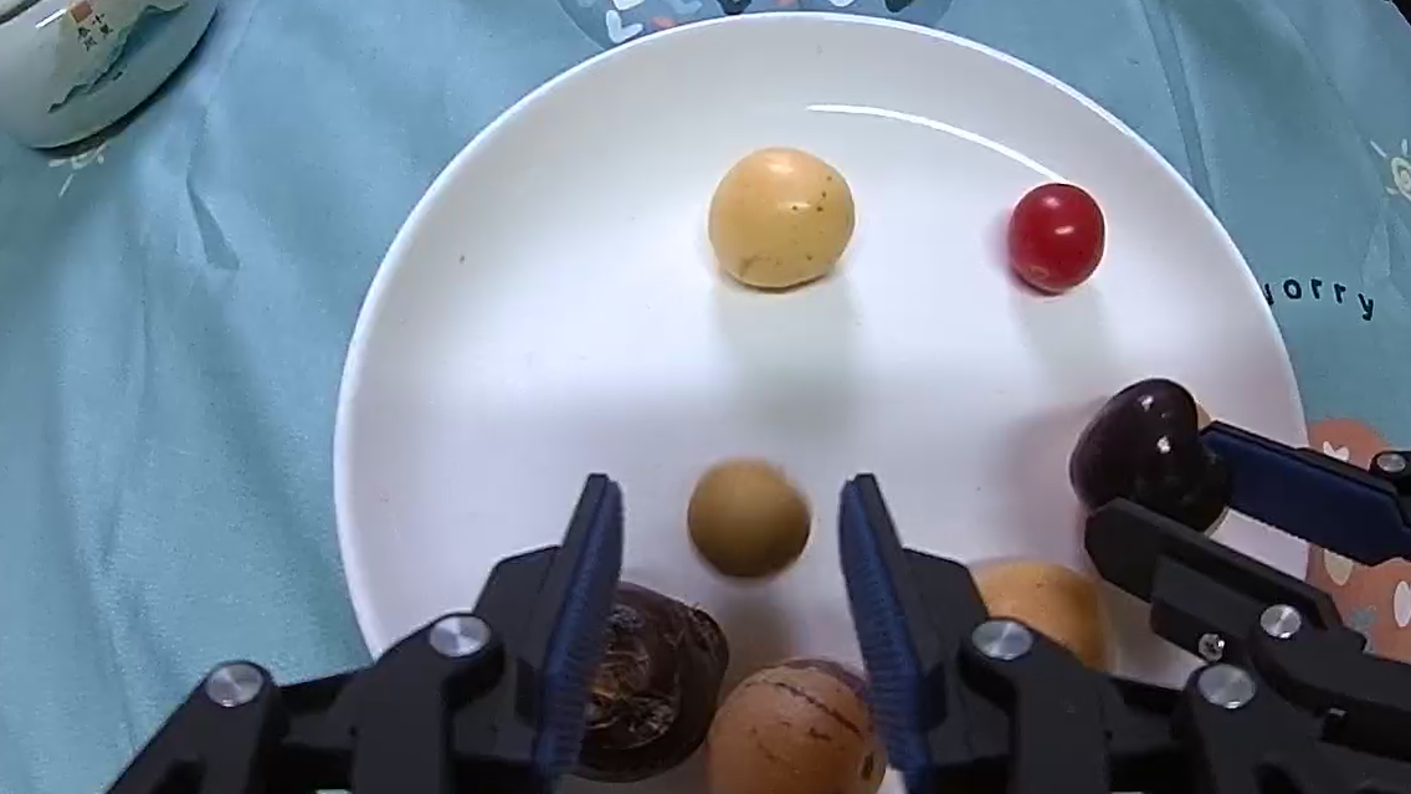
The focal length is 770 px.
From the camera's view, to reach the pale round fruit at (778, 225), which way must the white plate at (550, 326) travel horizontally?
right
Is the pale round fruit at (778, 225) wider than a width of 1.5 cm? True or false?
True.
